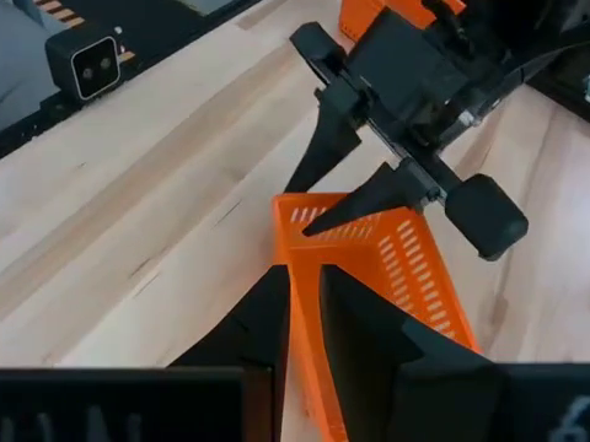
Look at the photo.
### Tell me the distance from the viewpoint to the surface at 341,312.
8.5 cm

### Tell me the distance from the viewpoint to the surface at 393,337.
6.7 cm

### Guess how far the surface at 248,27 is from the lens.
45.0 cm

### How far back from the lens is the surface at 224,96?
38.3 cm

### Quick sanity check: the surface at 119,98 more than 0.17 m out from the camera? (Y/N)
Y

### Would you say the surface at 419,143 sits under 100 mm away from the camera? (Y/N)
N

